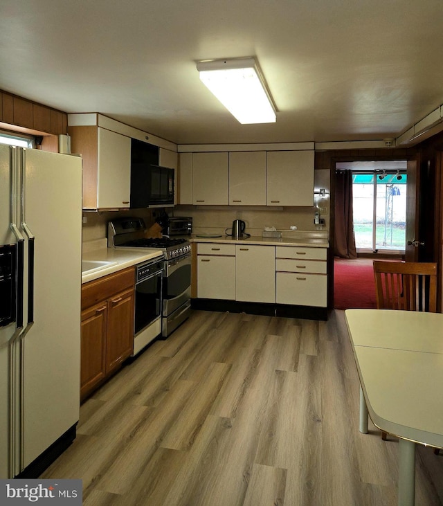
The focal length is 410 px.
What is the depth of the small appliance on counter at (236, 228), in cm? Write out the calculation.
Edges: (225, 234), (250, 234)
Real size ≈ 33.8 cm
Size in pixels = 250 - 225 = 25 px
Distance = focal length · real size / size in pixels = 410 · 33.8 / 25 = 554.3 cm
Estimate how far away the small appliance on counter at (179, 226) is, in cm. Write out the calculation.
Edges: (163, 232), (192, 232)
Real size ≈ 37.8 cm
Size in pixels = 192 - 163 = 29 px
Distance = focal length · real size / size in pixels = 410 · 37.8 / 29 = 534.4 cm
